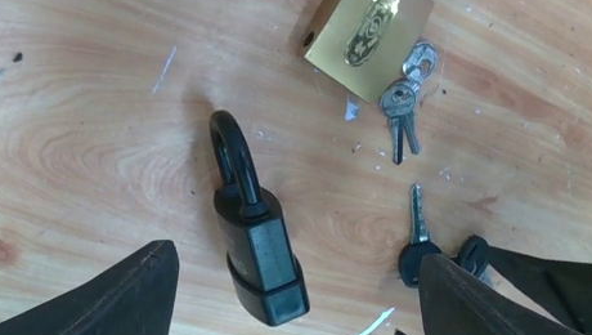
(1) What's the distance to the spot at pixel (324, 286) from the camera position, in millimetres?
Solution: 309 millimetres
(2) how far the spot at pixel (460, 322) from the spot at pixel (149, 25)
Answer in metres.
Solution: 0.176 metres
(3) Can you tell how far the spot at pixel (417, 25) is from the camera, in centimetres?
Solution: 26.1 centimetres
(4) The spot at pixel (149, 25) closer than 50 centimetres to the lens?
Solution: yes
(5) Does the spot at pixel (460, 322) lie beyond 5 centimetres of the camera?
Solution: yes
